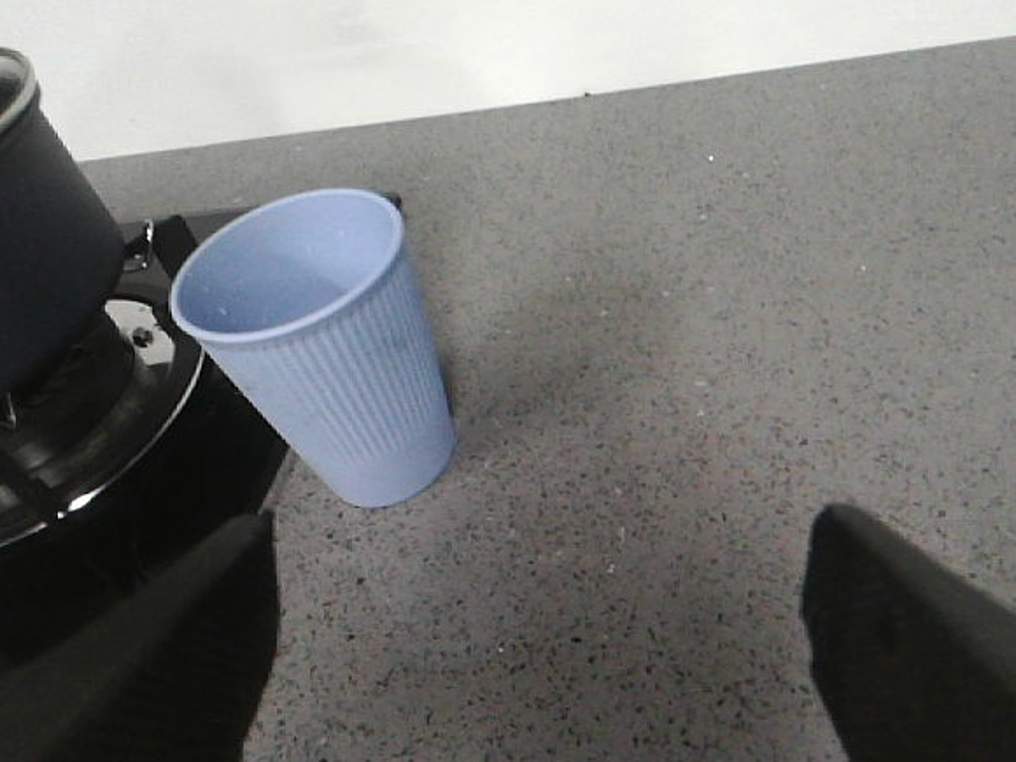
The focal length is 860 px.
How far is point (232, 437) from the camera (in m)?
0.390
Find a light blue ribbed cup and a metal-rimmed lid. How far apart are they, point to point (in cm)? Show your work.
Light blue ribbed cup: pixel (300, 296), depth: about 33.9 cm
Metal-rimmed lid: pixel (4, 67), depth: about 36.3 cm
Gap in the image plane: about 16.3 cm
Depth gap = 36.3 - 33.9 = 2.4 cm
Straight-line distance = sqrt(gap in the image plane^2 + depth gap^2) = sqrt(16.3^2 + 2.4^2) = 16.5 cm
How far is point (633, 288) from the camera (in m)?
0.411
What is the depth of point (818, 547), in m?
0.103
